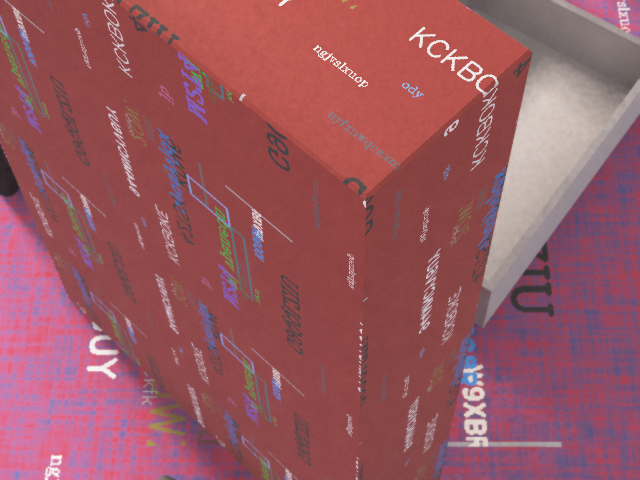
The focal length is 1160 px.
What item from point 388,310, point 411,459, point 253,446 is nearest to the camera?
point 388,310

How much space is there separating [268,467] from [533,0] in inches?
11.55

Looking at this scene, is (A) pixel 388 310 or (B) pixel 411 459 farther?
(B) pixel 411 459

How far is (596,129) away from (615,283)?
0.296 feet

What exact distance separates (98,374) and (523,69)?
339mm

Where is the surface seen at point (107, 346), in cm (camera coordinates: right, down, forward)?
(-10.2, 5.1, 55.5)

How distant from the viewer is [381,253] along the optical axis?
268 mm

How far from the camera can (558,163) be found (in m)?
0.600

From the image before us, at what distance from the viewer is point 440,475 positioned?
19.92 inches

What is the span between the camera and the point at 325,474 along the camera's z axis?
0.420 m

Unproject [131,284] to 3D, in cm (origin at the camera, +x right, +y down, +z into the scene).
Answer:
(-7.3, 1.7, 44.8)

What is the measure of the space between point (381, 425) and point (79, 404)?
216 millimetres

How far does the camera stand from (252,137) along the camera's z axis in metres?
0.263

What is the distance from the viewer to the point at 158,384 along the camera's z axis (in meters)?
0.544

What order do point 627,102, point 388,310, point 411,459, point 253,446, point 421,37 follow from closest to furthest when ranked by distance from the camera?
point 421,37, point 388,310, point 411,459, point 253,446, point 627,102

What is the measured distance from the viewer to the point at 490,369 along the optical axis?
546mm

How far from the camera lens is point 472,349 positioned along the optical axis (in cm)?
55.1

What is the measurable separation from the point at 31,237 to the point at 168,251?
0.755 ft

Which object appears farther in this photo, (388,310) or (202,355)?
(202,355)

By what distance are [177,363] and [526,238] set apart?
0.173m

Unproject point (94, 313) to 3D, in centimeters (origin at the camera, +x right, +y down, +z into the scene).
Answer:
(-10.6, 3.4, 54.4)

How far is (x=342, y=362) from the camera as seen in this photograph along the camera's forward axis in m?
0.321

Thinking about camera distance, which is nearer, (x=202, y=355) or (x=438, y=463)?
(x=202, y=355)
